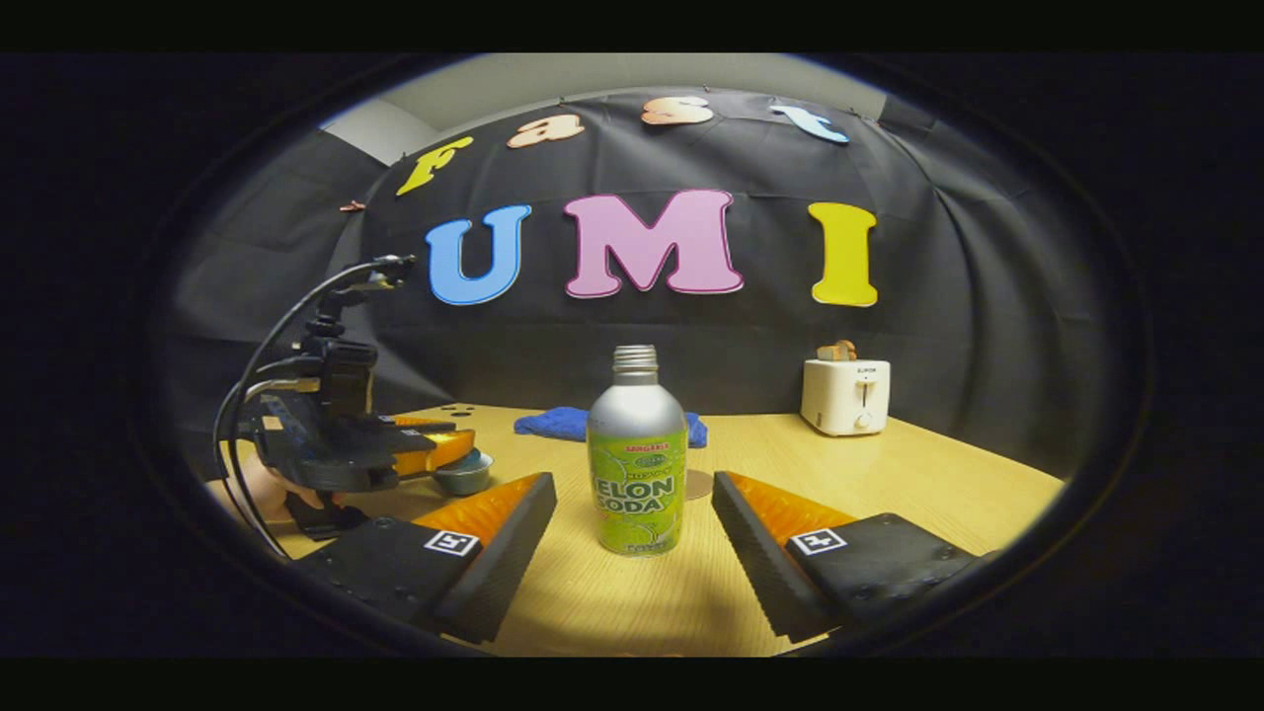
- Imagine someone sliding the blue towel at pixel <559, 423> over to the white toaster. Right or left, in the image?
= right
- The bottle doesn't move. Which way, right or left, does the white toaster need to travel in the image to reach it?
= left
- Toward the bottle: does the blue towel at pixel <559, 423> go closer to the camera or farther from the camera?
= closer
- Does the bottle measure under 3.3 cm across?
= No.
- Suppose the white toaster doesn't move. Would the bottle have to travel farther from the camera or closer to the camera to reach it?
= farther
